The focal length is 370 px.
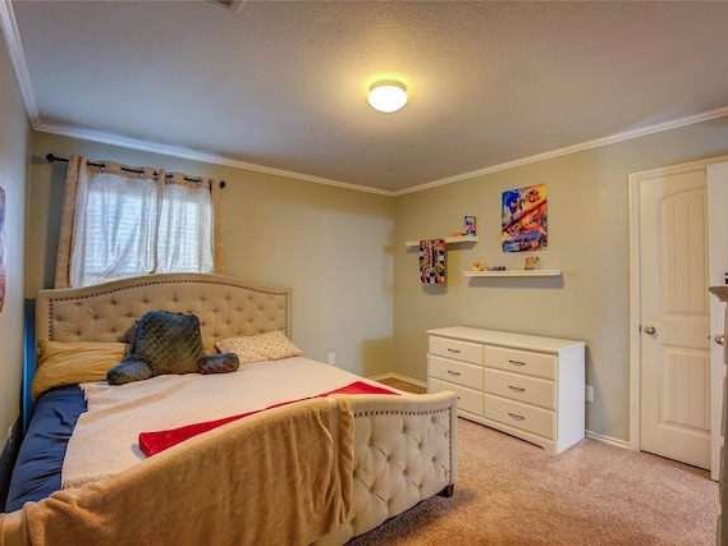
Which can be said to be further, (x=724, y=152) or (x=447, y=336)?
(x=447, y=336)

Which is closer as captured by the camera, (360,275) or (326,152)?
(326,152)

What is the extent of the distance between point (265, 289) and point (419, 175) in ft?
6.50

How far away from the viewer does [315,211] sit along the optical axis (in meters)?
4.14

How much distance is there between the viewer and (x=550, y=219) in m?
3.18

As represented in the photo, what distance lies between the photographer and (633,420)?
266 cm

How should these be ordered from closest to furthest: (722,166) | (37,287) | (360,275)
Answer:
(722,166) < (37,287) < (360,275)

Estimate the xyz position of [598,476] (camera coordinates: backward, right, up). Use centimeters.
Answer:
(-232, 149, -129)

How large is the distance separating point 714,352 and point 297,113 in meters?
3.06

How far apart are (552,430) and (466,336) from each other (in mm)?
948

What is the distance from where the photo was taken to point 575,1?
57.2 inches

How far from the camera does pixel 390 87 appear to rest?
2015 mm

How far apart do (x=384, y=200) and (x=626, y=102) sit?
9.23 feet

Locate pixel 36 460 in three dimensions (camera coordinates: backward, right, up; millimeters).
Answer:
(-1488, -1266, -728)

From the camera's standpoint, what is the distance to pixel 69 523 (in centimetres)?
92

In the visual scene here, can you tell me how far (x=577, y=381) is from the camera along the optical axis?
2.82m

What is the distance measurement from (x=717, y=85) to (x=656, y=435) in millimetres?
2266

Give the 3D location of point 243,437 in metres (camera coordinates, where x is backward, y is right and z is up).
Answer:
(-1.24, -0.39, -0.54)

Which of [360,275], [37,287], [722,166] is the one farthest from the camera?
[360,275]

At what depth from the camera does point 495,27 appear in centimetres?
162

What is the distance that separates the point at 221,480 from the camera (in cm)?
119

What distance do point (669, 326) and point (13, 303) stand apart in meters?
4.13

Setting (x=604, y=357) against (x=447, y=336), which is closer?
(x=604, y=357)
